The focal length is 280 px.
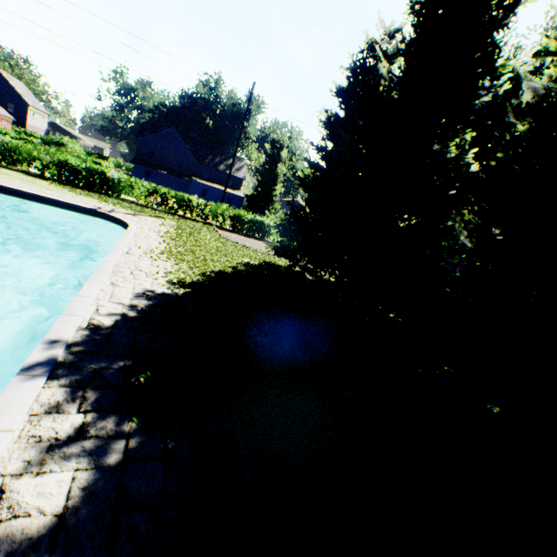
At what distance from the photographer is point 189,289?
772 centimetres

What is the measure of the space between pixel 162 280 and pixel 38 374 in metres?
4.60

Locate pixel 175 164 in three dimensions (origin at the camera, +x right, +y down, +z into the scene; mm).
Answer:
(-19765, -21767, 53375)

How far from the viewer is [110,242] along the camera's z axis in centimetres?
1447

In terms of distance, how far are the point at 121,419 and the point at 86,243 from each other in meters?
14.5

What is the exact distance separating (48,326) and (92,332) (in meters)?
5.58

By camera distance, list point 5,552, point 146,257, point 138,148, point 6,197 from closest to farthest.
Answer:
point 5,552 → point 146,257 → point 6,197 → point 138,148

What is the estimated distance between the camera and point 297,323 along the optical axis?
8.04m

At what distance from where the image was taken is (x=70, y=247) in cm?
1439

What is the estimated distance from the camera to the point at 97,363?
4.00 m

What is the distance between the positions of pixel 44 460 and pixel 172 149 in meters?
58.9

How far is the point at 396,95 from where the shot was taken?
10.2 m

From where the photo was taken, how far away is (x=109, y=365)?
13.2ft

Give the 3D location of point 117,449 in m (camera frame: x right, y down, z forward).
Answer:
(-1.68, 1.79, 2.91)

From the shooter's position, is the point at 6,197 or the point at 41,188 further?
the point at 41,188

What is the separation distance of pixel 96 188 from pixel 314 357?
69.5 feet

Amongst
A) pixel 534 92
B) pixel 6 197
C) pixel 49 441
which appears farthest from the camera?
pixel 6 197

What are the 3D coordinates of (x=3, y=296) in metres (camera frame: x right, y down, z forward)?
(-9.32, 0.60, 9.42)

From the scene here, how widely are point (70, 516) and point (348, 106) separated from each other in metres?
14.5

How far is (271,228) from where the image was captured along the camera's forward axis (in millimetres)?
25781

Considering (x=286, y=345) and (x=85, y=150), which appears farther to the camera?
(x=85, y=150)

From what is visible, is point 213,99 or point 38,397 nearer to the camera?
point 38,397

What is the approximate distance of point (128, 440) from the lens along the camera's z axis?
3039mm
